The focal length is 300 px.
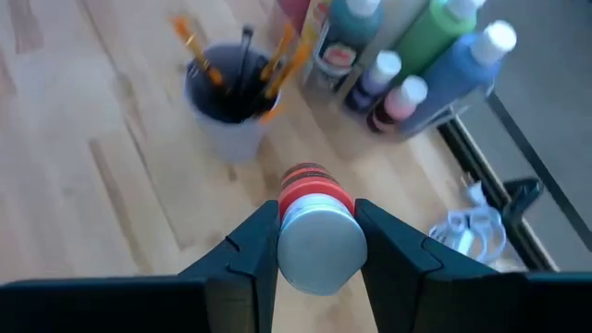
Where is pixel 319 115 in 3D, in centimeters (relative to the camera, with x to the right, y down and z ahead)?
(3.3, -6.5, 39.0)

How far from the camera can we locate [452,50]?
283mm

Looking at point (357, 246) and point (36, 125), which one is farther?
point (36, 125)

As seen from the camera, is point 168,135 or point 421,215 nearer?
point 168,135

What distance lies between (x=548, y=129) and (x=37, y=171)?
203.6 cm

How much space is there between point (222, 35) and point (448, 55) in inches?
10.78

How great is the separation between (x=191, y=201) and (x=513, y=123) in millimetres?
1738

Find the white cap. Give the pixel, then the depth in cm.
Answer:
[319,242], 8.6 cm

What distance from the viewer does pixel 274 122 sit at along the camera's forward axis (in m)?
0.376

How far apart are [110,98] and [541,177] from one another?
1.815 metres

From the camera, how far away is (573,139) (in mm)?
1566

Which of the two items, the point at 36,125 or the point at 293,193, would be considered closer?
the point at 293,193

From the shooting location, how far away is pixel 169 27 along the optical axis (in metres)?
0.385

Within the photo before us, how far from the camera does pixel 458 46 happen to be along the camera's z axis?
0.278m

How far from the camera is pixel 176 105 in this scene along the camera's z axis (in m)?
0.359

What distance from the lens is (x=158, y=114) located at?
1.156 ft

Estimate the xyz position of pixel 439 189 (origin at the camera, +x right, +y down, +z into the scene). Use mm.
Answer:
(191, 31, 392)

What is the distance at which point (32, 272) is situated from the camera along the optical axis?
0.289 m
